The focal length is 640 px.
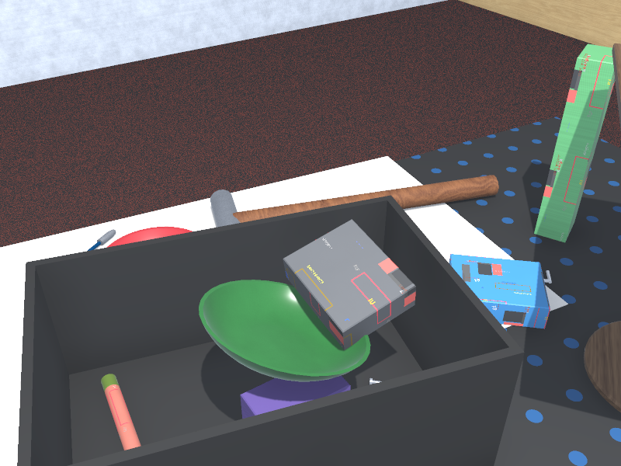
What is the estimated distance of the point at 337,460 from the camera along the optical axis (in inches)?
15.74

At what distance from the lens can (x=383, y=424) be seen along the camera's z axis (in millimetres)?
394

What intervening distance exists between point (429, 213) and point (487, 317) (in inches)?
13.21

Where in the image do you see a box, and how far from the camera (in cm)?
(507, 288), 59.9 cm

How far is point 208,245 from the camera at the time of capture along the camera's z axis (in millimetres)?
514

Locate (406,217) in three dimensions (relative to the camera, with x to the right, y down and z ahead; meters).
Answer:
(0.079, -0.013, 0.527)

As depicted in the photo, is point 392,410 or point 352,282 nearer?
point 392,410

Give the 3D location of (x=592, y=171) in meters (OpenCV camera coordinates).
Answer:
(0.371, -0.081, 0.838)

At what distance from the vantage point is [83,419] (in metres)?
0.503

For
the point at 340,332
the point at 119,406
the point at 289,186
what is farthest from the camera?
the point at 289,186

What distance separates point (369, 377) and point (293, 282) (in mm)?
112

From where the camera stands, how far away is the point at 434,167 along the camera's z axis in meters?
0.846

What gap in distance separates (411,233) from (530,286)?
16.2 cm

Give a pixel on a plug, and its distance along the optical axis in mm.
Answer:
(103,239), 696 mm

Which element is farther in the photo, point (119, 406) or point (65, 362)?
point (65, 362)

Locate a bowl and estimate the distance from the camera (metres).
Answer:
[275, 332], 0.478 metres

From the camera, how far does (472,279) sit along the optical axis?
610 millimetres

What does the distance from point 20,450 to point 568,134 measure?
1.828ft

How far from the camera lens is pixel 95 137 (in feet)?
8.937

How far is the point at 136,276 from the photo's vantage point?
50.8cm
